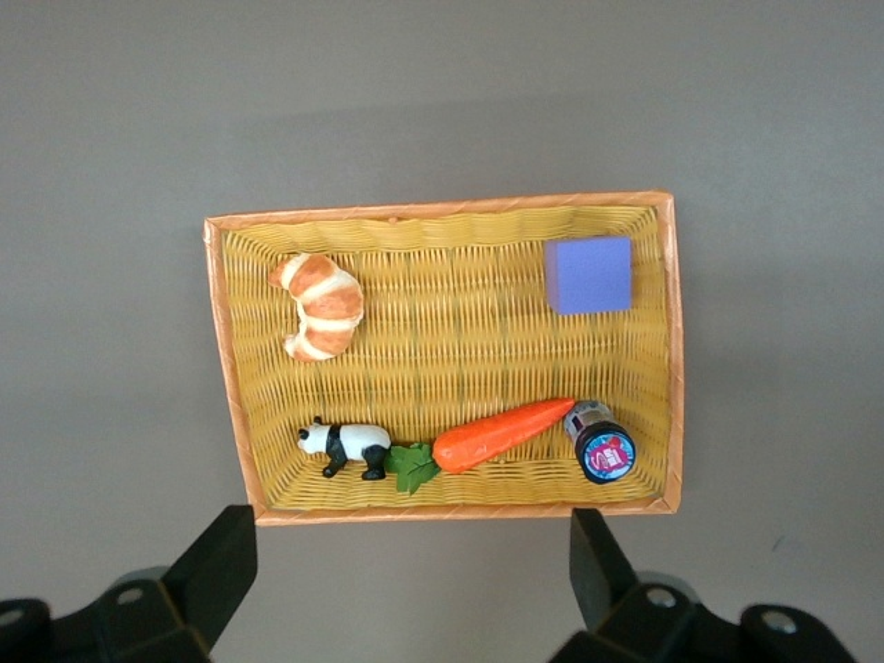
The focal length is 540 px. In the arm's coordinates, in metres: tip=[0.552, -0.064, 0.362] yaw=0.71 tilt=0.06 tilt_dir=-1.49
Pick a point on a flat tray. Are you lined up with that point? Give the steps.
Flat tray: at (456, 333)
Going straight down, the gripper lands at: (449, 350)
Offset right in the picture ≈ 0.007 m
Offset up in the picture ≈ 0.016 m
Picture right, in the arm's axes = (cos(yaw), sin(yaw)) = (cos(0.71), sin(0.71)) = (0.758, 0.652)
Picture up, in the arm's axes = (-sin(yaw), cos(yaw)) = (-0.652, 0.758)
Move = offset right · picture right + offset up · picture up = 0.007 · (0.758, 0.652) + 0.016 · (-0.652, 0.758) = (-0.005, 0.017) m
Goal = tip + move = (0.552, -0.064) + (-0.005, 0.017) = (0.547, -0.047) m
Distance to move = √((-0.005)² + 0.017²) = 0.018 m
Lined up (within 0.02 m)? 0.018 < 0.02, so yes
